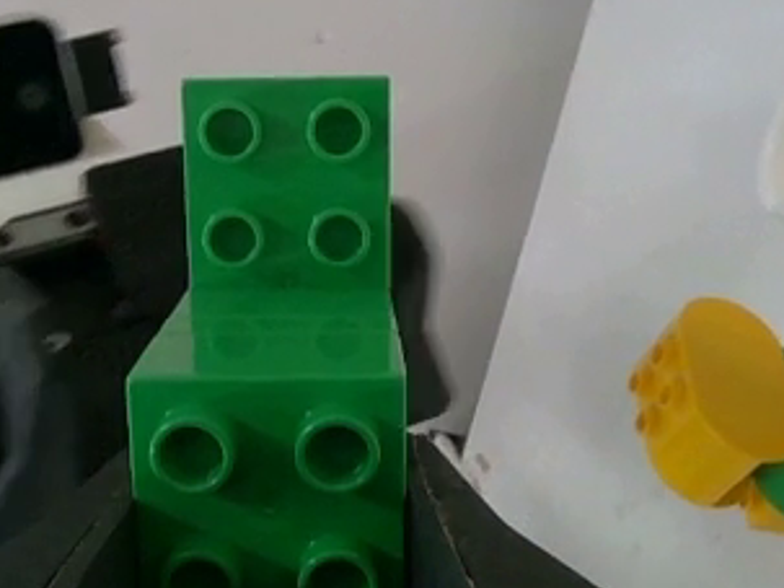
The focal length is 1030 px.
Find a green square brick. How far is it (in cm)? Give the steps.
Pixel: (283, 151)
Edge pixels: (285, 79), (285, 288)
Span in the image = 288 - 79 = 209 px
Real span ≈ 3.1 cm
Depth = focal length · real span / span in the image = 1030 · 3.1 / 209 = 15.3 cm
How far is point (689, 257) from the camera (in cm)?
48.2
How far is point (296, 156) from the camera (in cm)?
15.3
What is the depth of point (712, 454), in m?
0.308
